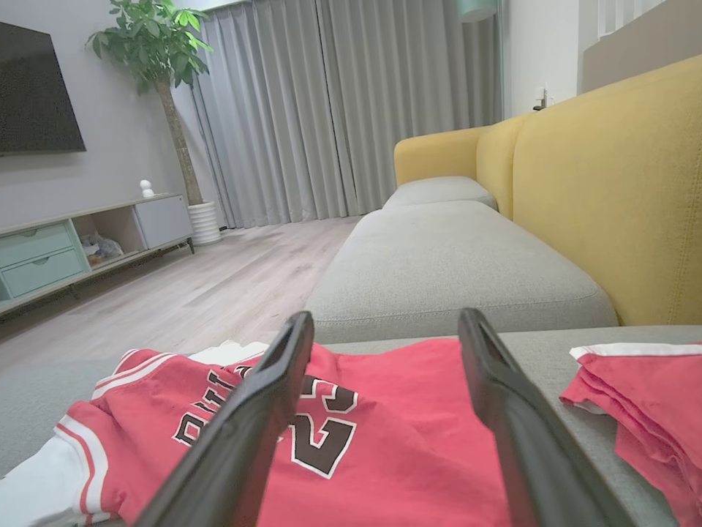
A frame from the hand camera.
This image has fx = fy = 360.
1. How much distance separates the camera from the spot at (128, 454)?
287 millimetres
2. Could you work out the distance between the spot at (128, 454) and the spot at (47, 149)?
2686 millimetres
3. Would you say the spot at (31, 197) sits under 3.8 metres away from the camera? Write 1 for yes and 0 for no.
1
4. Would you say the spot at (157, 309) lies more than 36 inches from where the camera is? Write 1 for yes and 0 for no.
1
